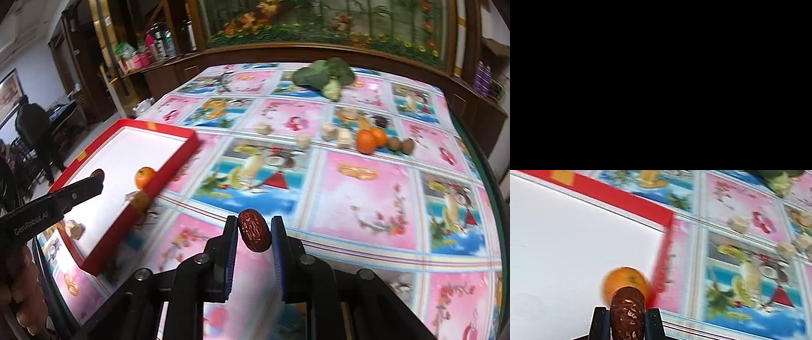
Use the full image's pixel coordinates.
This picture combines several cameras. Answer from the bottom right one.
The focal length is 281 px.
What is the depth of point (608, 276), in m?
0.199
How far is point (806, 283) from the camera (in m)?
0.278
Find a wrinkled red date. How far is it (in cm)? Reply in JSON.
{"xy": [627, 320], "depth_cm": 10.9}
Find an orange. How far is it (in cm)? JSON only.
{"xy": [623, 278], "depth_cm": 19.3}
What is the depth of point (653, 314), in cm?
11.0
